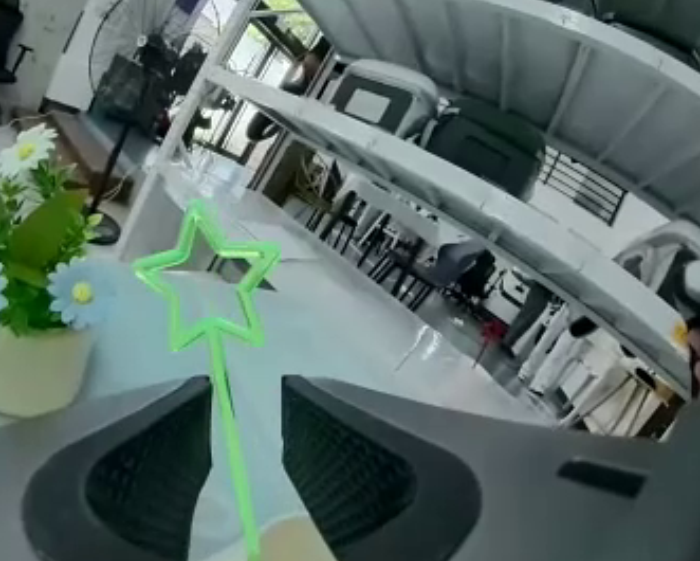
**what is distance of pixel [208, 305] to the camera
Measure in centimetres. Number only.**
46.1

**how much farther is pixel [47, 109] compared to pixel [335, 331]
Measure in centimetres. Number only.**
130.1

**So how far is pixel [472, 53] from pixel [343, 45], in centimetres? Number only.**
59.9

**For this image, determine the depth of pixel [343, 45]. Measure in centimetres. Number only.**
115.5

**Verify: pixel [49, 344] has smaller depth from the camera than pixel [322, 17].**
yes

**What depth would a depth sensor at the camera report for pixel [472, 53], in centimetres? Number only.**
83.9

